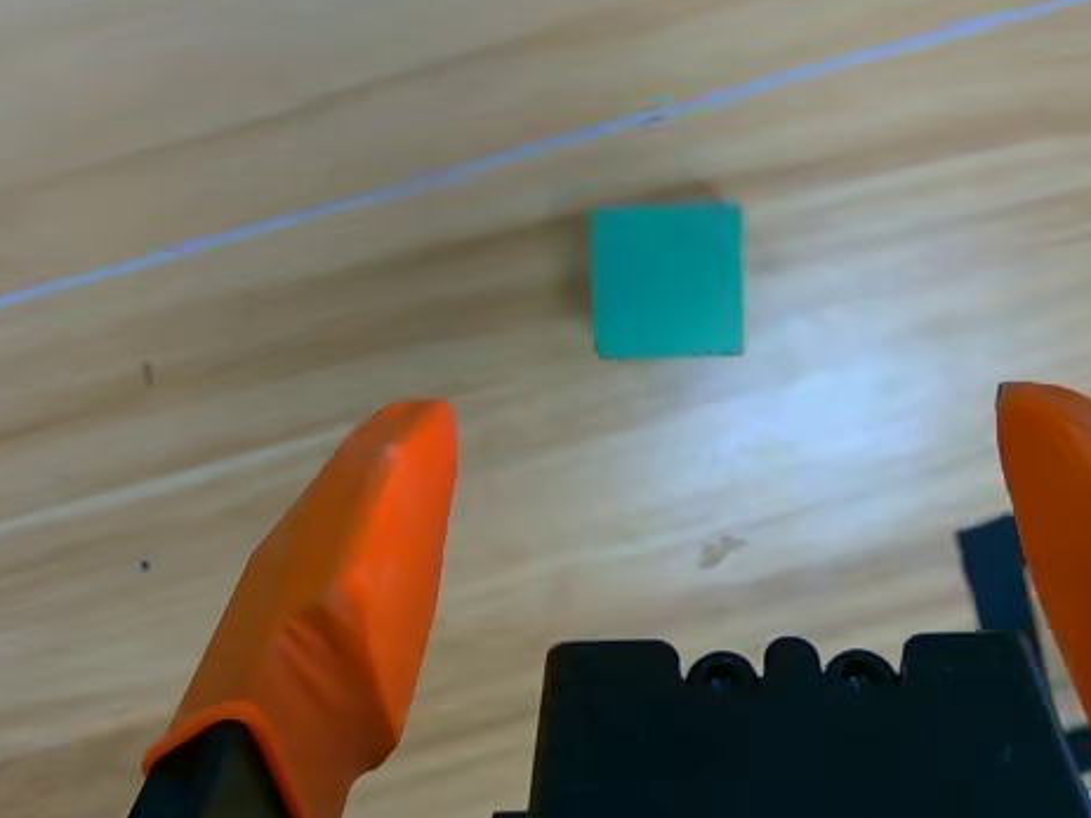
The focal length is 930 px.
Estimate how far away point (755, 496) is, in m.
0.30
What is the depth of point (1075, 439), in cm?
11.4
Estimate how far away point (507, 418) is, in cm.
29.2
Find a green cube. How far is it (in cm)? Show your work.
Position in the image: (665, 260)
Edges: (665, 206), (669, 357)
Size in the image = √((669 - 665)² + (357 - 206)²) = 151 px
True size ≈ 4.0 cm
Distance from the camera = focal length × true size / size in the image = 930 × 4.0 / 151 = 24.6 cm
